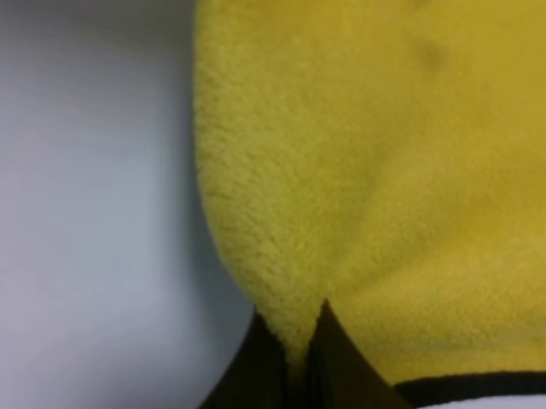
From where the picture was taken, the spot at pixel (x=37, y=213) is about 16.0 cm away.
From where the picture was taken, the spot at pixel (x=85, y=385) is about 17.4 cm away.
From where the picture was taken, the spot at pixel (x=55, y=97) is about 15.2 cm away.
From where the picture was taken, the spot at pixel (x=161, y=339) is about 17.2 cm away.
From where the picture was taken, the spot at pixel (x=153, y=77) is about 15.1 cm away.
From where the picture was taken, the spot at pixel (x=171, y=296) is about 16.8 cm away.
